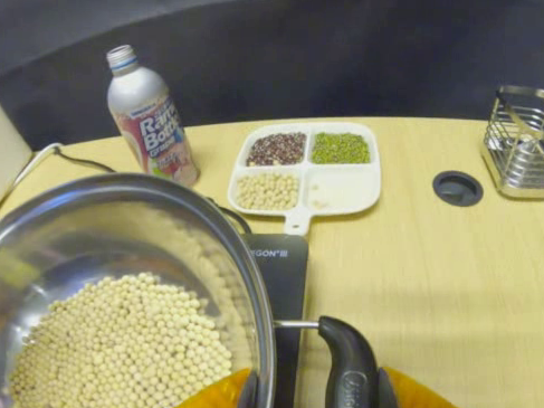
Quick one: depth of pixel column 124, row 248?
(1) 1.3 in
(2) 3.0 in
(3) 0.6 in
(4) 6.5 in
(4)
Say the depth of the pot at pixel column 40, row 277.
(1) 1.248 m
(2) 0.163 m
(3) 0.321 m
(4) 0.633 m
(2)
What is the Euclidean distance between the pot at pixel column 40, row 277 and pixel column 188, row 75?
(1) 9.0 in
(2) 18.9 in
(1)
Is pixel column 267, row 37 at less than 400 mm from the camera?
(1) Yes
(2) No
(1)
